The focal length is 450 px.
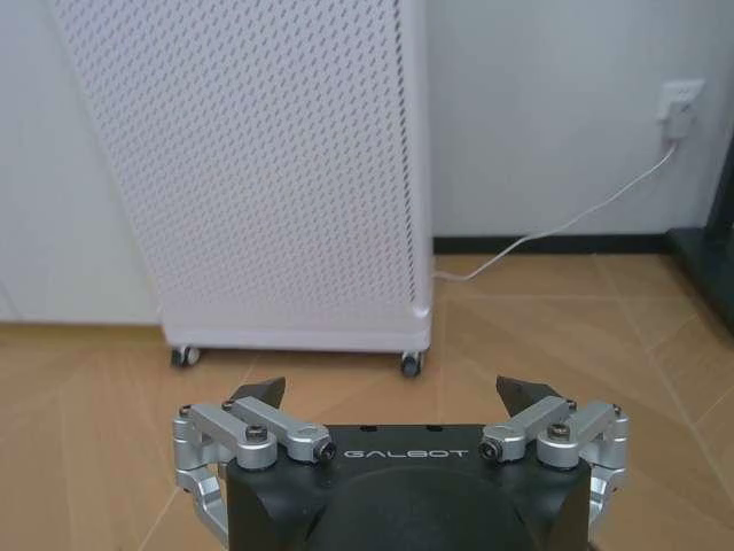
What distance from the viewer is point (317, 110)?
2.214ft

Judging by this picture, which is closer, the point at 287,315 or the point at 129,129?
the point at 129,129

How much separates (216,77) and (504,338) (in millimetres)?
737

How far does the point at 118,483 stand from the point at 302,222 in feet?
1.716

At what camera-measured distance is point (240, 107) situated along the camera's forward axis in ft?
2.265

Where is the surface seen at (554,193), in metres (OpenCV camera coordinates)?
(0.495, -0.234, 1.206)

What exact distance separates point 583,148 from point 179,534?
1181mm

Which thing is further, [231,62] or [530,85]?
[530,85]

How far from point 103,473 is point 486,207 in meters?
1.065

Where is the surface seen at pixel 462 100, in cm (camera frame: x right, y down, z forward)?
(23.5, -45.4, 113.5)

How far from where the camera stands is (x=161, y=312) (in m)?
0.920

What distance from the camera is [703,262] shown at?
3.286 feet

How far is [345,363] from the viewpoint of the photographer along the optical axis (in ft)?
3.106

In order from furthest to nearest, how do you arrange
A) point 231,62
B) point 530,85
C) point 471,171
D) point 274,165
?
1. point 471,171
2. point 530,85
3. point 274,165
4. point 231,62

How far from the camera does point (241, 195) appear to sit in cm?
76.3

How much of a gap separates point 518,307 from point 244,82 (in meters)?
0.765

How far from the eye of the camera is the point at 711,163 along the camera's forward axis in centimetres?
110.1

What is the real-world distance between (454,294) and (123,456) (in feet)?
2.591

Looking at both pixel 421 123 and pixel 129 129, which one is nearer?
pixel 421 123

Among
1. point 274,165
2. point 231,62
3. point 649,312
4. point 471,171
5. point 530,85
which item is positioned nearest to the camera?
point 231,62

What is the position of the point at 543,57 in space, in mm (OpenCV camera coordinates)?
(409, -525, 1058)

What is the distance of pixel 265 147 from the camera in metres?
0.715

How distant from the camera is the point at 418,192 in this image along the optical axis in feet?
2.378
